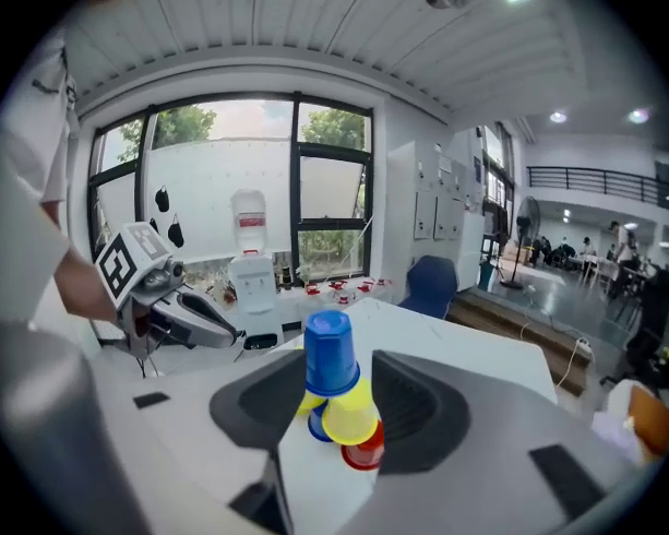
If you measured from the camera, how much farther would the spot at (272, 239) be than the spot at (354, 296)? Tell me briefly. About 1.3 ft further away.
So how far away from us is the spot at (281, 248) in this picture? Tell me briefly. Maybe 5.7 ft.
From the camera, how far is the spot at (467, 204)? Tell me briefly. Approximately 5.4 ft.
Please tell me the depth of the spot at (423, 173) as seen from the camera. Tell me briefly. Estimated at 4.2 ft.
How far would I have to move to get from the spot at (281, 248) to the spot at (272, 239) in a straight line? Tell me briefly. Close to 0.4 ft.
Distance of the spot at (269, 327) from the lens? Tell me briefly. Looks like 4.2 ft.
I'm wondering how far the spot at (467, 204) is from the spot at (269, 327). Tell me briefly. roughly 8.5 ft
How far is the spot at (300, 388) located from the spot at (423, 173)? Tell me briefly. Roughly 5.7 ft in a straight line.
